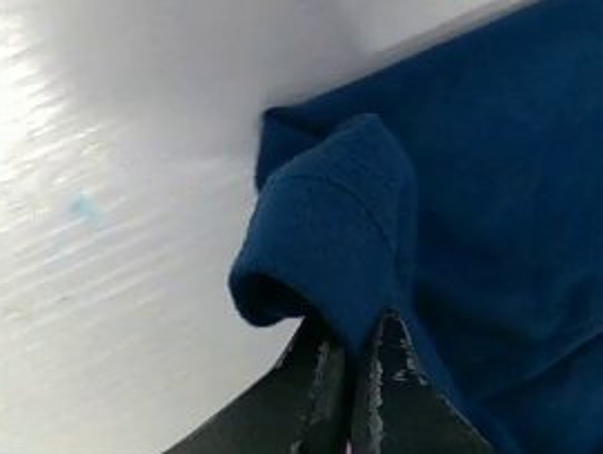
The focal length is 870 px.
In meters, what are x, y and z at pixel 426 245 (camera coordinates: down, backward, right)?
(0.004, -0.195, 0.028)

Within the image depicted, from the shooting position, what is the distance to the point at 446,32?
169mm

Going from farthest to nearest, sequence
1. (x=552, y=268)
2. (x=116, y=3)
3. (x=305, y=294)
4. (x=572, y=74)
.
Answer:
(x=552, y=268) > (x=572, y=74) > (x=116, y=3) > (x=305, y=294)

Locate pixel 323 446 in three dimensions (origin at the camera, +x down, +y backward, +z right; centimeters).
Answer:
(2.2, -8.6, 0.2)

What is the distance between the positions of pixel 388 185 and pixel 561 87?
0.052 metres

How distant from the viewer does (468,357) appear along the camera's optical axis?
0.212 m

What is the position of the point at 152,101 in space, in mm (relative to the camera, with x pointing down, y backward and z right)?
(-23, -165, -27)

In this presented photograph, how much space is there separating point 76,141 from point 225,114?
0.091ft

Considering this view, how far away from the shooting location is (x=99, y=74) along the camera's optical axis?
0.523ft

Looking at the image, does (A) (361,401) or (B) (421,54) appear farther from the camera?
(B) (421,54)

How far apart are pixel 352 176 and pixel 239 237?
0.155ft

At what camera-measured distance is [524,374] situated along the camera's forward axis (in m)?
0.218

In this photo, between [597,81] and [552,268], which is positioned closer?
[597,81]

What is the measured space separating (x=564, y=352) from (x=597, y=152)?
5.6cm

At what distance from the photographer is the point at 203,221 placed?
183 mm

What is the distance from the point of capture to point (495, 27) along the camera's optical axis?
0.555 ft

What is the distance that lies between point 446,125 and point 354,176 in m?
0.039

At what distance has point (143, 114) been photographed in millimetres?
166

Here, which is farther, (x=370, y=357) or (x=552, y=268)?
(x=552, y=268)

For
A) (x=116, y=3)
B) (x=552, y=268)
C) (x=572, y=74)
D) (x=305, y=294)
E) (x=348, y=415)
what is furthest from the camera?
(x=552, y=268)

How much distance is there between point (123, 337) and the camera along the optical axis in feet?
0.645

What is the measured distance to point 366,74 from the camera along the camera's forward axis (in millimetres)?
171
